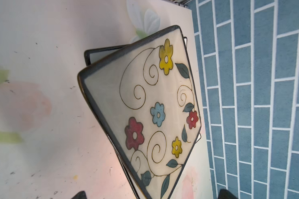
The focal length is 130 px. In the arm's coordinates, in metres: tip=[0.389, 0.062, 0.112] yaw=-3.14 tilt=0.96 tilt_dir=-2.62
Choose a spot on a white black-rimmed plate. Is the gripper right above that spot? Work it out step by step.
White black-rimmed plate: at (98, 54)
Where the gripper would land: (81, 162)
Offset right in the image ≈ 0.000 m
Offset up in the image ≈ 0.106 m
Image right, in the arm's axes = (cos(yaw), sin(yaw)) = (cos(-3.14), sin(-3.14)) = (-1.000, -0.002)
Image up, in the arm's axes = (-sin(yaw), cos(yaw)) = (0.002, -1.000)
Move = offset right * image right + offset up * image up = 0.000 * (-1.000, -0.002) + 0.106 * (0.002, -1.000) = (0.000, -0.106) m
Goal = tip + move = (0.389, 0.062) + (0.000, -0.106) = (0.389, -0.044) m
Length of the move = sqrt(0.000^2 + (-0.106)^2) = 0.106 m
Lined up (within 0.02 m)? 0.106 >= 0.02, so no
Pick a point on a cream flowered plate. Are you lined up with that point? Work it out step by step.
Cream flowered plate: at (152, 102)
Where the gripper would land: (81, 162)
Offset right in the image ≈ 0.075 m
Offset up in the image ≈ 0.066 m
Image right, in the arm's axes = (cos(yaw), sin(yaw)) = (cos(-3.14), sin(-3.14)) = (-1.000, -0.002)
Image up, in the arm's axes = (-sin(yaw), cos(yaw)) = (0.002, -1.000)
Move = offset right * image right + offset up * image up = 0.075 * (-1.000, -0.002) + 0.066 * (0.002, -1.000) = (-0.075, -0.066) m
Goal = tip + move = (0.389, 0.062) + (-0.075, -0.066) = (0.314, -0.004) m
Length of the move = sqrt((-0.075)^2 + (-0.066)^2) = 0.100 m
Lined up (within 0.02 m)? 0.100 >= 0.02, so no
